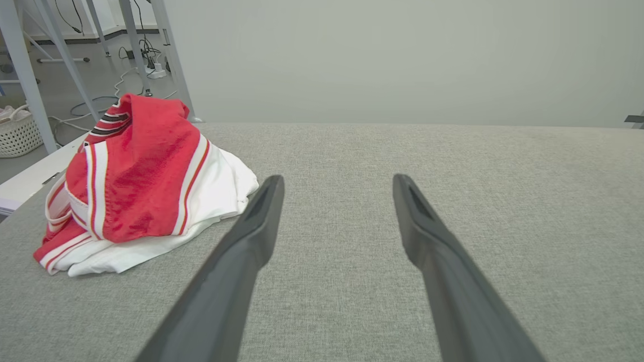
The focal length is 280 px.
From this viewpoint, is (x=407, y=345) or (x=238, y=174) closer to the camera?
(x=407, y=345)

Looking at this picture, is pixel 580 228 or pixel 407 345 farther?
pixel 580 228

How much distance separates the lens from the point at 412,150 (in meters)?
0.363

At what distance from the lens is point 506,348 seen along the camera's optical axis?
5.1 cm

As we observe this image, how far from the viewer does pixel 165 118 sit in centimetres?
23.8

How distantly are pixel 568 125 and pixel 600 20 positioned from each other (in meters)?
0.254

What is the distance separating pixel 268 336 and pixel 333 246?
0.276 feet

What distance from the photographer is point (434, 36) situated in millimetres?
554

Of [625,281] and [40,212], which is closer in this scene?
[625,281]

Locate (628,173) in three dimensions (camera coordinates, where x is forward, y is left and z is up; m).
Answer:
(0.329, -0.394, 0.008)

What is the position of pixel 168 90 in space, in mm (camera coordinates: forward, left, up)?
(1496, 852, 505)

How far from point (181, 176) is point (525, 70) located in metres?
0.725

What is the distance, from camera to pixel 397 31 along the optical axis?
21.63 inches

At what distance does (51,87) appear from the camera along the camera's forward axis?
1536 mm

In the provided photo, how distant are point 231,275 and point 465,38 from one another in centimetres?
66.8

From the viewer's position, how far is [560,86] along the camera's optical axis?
24.07 inches

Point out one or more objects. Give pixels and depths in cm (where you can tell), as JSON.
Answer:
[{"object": "garment", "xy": [141, 191], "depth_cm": 22.9}, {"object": "white woven basket", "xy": [2, 135]}]

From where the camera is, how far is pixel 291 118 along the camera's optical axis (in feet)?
2.263
